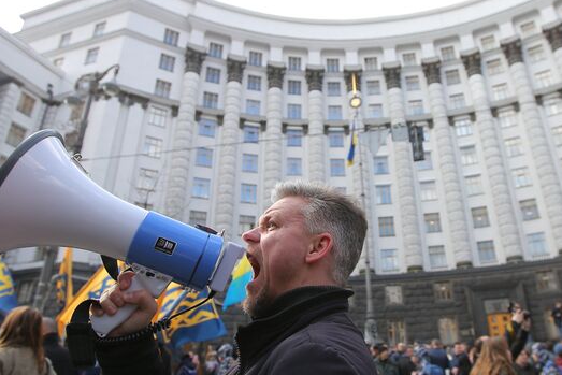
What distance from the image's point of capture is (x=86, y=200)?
1.70 m

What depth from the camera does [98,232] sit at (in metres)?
1.69

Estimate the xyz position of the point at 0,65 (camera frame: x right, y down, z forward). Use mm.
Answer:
(-18135, -7876, 25912)

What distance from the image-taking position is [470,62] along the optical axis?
32412 mm

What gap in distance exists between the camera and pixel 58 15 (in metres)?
34.4

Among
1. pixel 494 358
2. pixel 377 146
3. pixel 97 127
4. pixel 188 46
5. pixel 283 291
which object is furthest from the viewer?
pixel 188 46

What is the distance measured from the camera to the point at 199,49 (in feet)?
108

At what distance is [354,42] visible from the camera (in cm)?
3562

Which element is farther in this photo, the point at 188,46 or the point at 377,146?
the point at 188,46

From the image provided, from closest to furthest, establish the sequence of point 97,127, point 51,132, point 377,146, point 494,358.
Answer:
1. point 51,132
2. point 494,358
3. point 377,146
4. point 97,127

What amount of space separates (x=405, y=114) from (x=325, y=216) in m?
32.7

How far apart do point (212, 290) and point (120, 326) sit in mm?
390

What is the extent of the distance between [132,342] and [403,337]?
993 inches

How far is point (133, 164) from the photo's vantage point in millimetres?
27334

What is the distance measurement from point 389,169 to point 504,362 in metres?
26.8

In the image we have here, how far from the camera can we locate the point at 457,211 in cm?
2735

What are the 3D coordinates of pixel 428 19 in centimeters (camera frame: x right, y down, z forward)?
(1211, -1377, 3568)

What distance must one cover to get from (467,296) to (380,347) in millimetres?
18641

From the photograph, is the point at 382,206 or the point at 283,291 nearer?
the point at 283,291

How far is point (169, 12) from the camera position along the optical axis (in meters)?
33.8

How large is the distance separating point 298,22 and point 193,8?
9.05m

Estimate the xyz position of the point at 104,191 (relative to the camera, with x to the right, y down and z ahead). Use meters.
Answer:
(-0.78, 0.02, 1.76)

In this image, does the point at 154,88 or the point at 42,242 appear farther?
the point at 154,88
